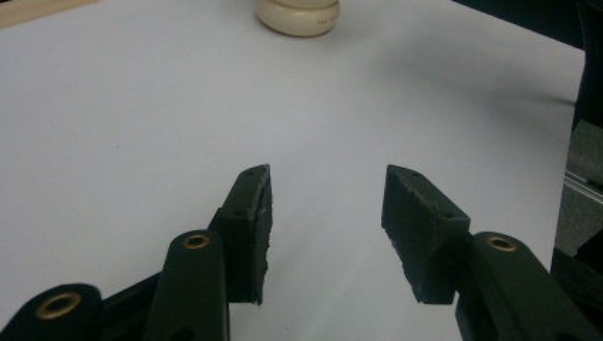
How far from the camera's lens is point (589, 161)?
1.039 meters

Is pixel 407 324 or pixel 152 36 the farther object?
pixel 152 36

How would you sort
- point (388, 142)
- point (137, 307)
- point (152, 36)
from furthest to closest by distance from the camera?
point (152, 36), point (388, 142), point (137, 307)

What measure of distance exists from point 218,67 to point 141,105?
0.083 metres

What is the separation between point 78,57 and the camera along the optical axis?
28.5 centimetres

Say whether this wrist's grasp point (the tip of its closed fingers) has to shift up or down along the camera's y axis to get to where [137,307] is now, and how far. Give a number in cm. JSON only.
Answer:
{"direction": "down", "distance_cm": 2.1}

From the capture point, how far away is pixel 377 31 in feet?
1.269

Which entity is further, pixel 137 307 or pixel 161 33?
pixel 161 33

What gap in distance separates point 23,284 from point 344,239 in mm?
188

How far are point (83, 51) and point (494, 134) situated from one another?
404 millimetres

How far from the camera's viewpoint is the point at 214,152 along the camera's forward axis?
240mm

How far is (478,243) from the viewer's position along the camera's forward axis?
68 mm

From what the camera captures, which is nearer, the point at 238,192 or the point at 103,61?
the point at 238,192

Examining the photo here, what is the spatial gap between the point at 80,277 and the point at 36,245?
0.119 feet

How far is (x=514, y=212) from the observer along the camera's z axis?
24.7 cm

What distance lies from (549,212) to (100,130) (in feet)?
1.203

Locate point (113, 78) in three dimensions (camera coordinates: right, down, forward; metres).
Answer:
(-0.169, -0.082, 0.274)

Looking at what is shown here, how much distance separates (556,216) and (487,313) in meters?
0.255

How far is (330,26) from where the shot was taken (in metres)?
0.357

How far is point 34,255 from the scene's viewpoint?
17.8 cm

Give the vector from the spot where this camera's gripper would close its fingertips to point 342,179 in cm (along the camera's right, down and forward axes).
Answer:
(2.2, 0.0, 12.8)

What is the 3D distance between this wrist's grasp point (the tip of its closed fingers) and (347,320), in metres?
0.106

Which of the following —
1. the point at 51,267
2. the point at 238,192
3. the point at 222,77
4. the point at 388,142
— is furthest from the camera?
the point at 222,77

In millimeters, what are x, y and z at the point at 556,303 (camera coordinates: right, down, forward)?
(44, 23, 53)

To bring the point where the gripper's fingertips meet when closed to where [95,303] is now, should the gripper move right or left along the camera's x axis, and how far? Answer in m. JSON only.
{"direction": "left", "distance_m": 0.047}

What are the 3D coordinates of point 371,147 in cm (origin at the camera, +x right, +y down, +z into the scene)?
(6.1, -2.1, 26.7)

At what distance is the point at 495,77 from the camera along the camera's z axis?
0.363m
